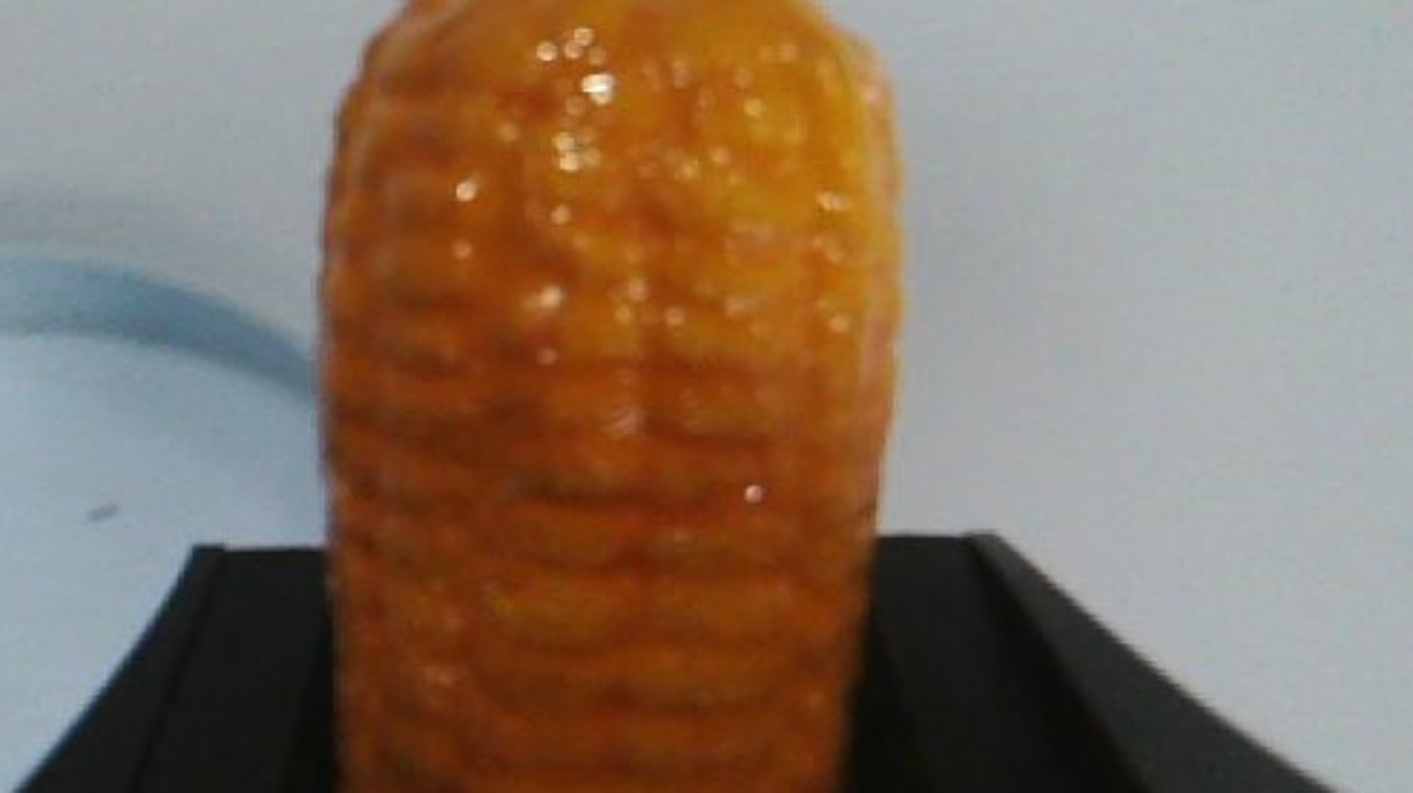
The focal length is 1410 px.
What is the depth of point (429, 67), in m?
0.089
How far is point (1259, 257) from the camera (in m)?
0.229
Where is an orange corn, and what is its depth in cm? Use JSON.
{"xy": [613, 285], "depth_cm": 8.4}
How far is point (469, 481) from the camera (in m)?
0.087
